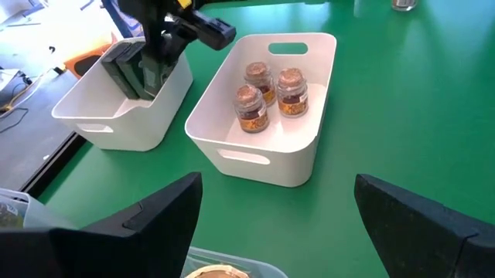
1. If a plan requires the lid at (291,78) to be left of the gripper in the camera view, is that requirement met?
no
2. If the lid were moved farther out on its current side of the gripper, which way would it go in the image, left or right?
right
